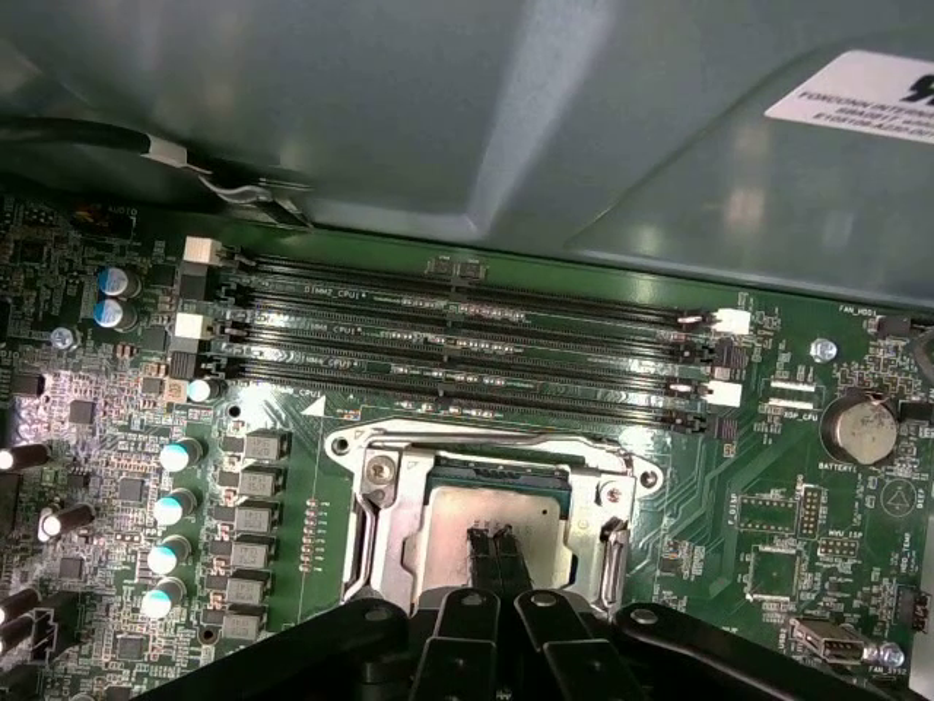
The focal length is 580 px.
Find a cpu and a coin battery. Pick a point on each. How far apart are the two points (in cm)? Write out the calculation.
Cpu: pixel (445, 519), depth ≈ 16.9 cm
Coin battery: pixel (855, 431), depth ≈ 18.0 cm
Difference in the image plane ≈ 13.1 cm
Depth difference = 18.0 - 16.9 = 1.1 cm
Straight-line distance = √(difference in the image plane² + depth difference²) = √(13.1² + 1.1²) = 13.1 cm
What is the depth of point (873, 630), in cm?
18.8
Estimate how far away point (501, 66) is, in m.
0.082
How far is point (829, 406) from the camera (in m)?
0.186
